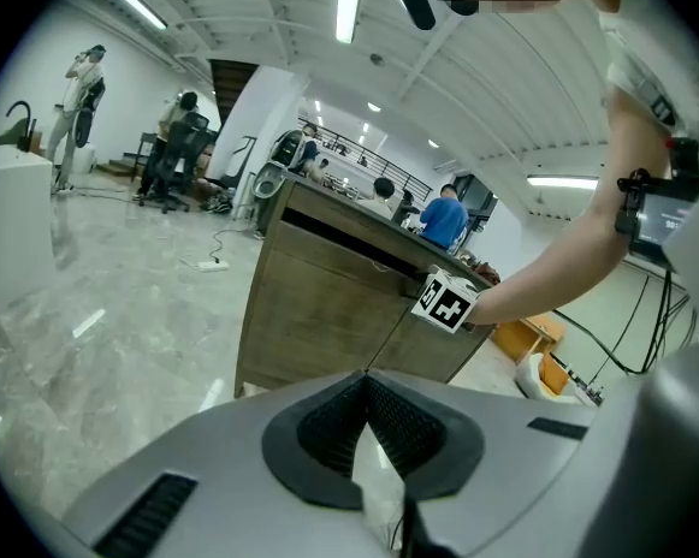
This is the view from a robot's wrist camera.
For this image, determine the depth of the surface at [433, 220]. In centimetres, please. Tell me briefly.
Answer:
Approximately 175.0 centimetres.
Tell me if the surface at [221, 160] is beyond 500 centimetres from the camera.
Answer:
No.
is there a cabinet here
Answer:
Yes.
